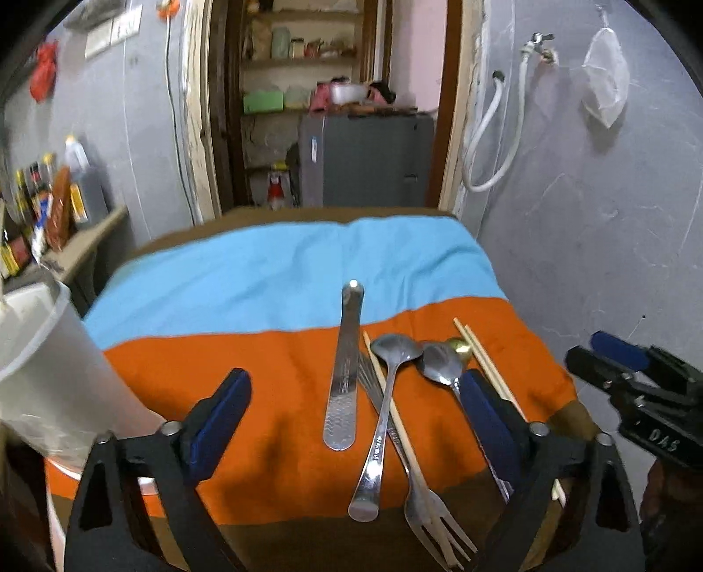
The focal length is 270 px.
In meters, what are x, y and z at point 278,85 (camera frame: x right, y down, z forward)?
(-0.502, -1.426, 1.360)

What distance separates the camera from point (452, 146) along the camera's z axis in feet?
2.223

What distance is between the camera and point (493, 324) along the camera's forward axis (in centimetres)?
24.6

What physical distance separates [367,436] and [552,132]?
762mm

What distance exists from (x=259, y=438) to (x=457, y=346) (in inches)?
6.69

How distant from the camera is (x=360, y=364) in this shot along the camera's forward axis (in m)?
0.204

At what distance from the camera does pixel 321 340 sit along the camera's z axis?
0.220 meters

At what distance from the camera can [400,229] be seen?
32.5 cm

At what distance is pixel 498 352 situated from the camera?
219mm

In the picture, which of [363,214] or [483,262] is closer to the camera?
[483,262]

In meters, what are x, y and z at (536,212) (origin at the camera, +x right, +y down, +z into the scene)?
(0.497, -0.228, 0.584)

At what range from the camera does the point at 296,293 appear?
0.837ft

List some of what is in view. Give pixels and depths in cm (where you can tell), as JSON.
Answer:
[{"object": "white plastic container", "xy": [48, 374]}, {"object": "steel spoon", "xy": [387, 396], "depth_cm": 17.3}, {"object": "white hose", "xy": [480, 133], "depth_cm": 49.9}, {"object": "fork", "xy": [417, 507], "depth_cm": 11.7}, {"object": "grey cabinet", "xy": [365, 159], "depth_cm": 96.1}, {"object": "gold spoon", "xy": [459, 346], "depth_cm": 21.4}]

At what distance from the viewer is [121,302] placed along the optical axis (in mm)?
211

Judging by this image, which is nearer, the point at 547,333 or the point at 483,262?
the point at 483,262

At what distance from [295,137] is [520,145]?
1487 millimetres

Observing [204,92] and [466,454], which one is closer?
[466,454]

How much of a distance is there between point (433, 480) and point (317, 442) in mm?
78
